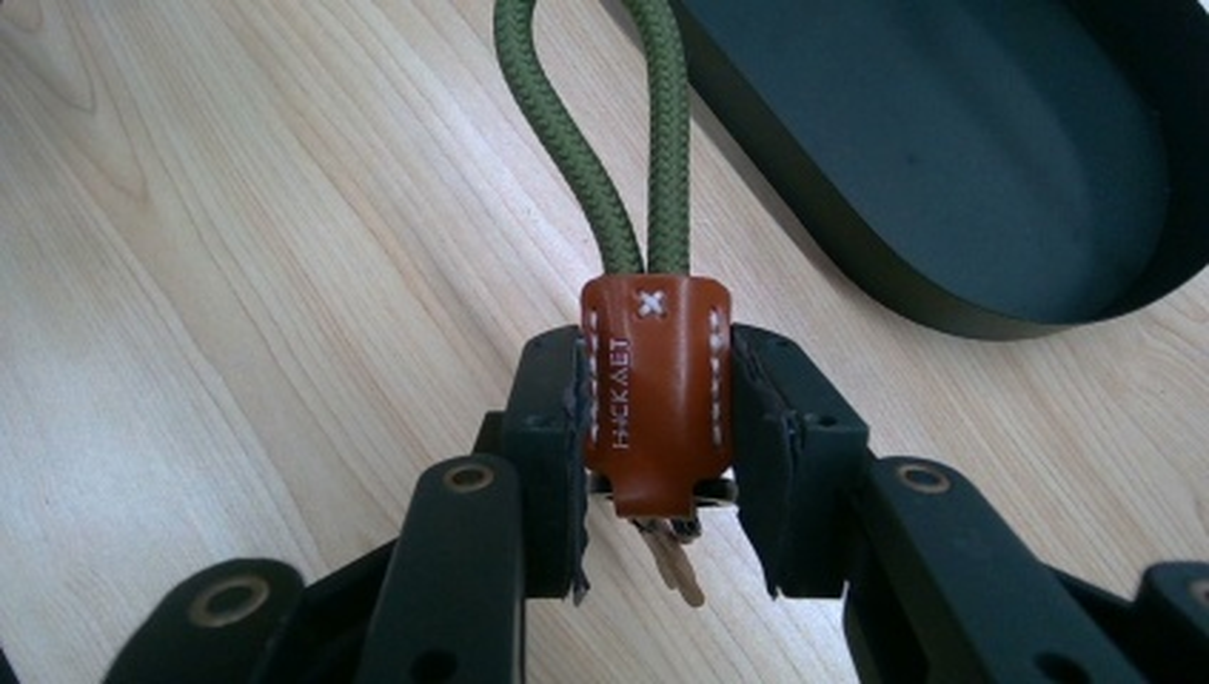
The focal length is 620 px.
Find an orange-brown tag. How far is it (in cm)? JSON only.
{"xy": [657, 317], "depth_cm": 9.3}
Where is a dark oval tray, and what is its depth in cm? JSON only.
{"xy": [970, 135], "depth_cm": 23.4}
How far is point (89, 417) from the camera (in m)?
0.196
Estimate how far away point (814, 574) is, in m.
0.079
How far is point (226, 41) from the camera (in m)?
0.225
